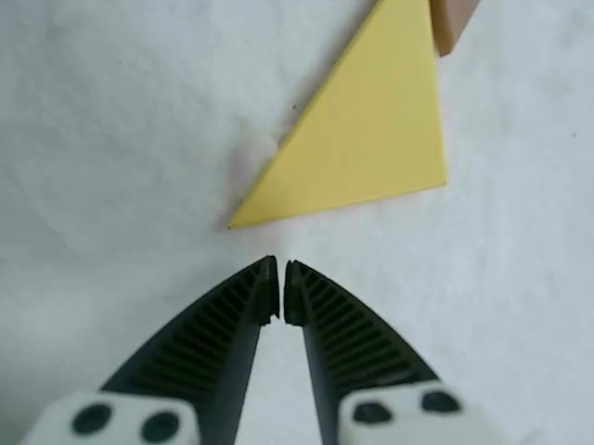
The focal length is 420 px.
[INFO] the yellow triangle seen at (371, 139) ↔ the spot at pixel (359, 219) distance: 0.029 m.
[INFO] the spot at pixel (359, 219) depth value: 0.152 m.
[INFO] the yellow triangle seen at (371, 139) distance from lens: 0.142 m.
